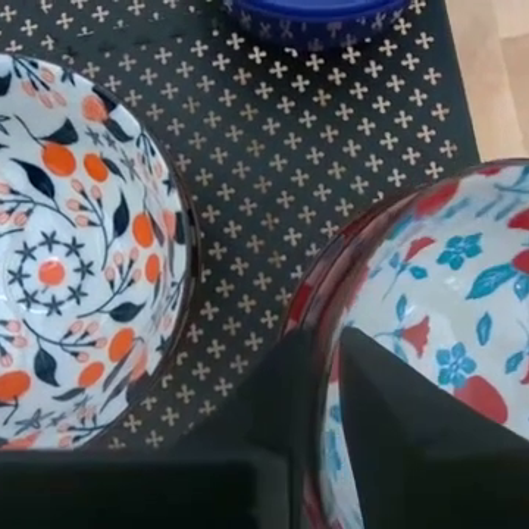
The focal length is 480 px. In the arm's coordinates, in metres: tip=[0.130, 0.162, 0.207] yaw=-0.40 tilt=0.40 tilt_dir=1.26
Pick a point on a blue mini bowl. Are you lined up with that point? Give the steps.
Blue mini bowl: at (303, 24)
Spot straight below the gripper: (316, 321)
Gap right in the image ≈ -0.005 m
Gap up in the image ≈ 0.105 m
Image right, in the arm's axes = (cos(yaw), sin(yaw)) = (cos(-0.40), sin(-0.40)) = (0.921, -0.389)
Image up, in the arm's axes = (-sin(yaw), cos(yaw)) = (0.389, 0.921)
Move = gap right × image right + gap up × image up = -0.005 × (0.921, -0.389) + 0.105 × (0.389, 0.921) = (0.036, 0.099) m
Target = tip + move = (0.130, 0.162) + (0.036, 0.099) = (0.166, 0.261) m
Distance to move = √(0.036² + 0.099²) = 0.105 m
Lined up (within 0.02 m)? 0.105 ≥ 0.02, so no
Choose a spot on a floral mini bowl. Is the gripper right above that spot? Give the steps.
Floral mini bowl: at (6, 235)
Spot straight below the gripper: (316, 321)
Gap right in the image ≈ -0.116 m
Gap up in the image ≈ 0.033 m
Image right, in the arm's axes = (cos(yaw), sin(yaw)) = (cos(-0.40), sin(-0.40)) = (0.921, -0.389)
Image up, in the arm's axes = (-sin(yaw), cos(yaw)) = (0.389, 0.921)
Move = gap right × image right + gap up × image up = -0.116 × (0.921, -0.389) + 0.033 × (0.389, 0.921) = (-0.094, 0.076) m
Target = tip + move = (0.130, 0.162) + (-0.094, 0.076) = (0.036, 0.238) m
Distance to move = √((-0.094)² + 0.076²) = 0.121 m
Lined up (within 0.02 m)? 0.121 ≥ 0.02, so no
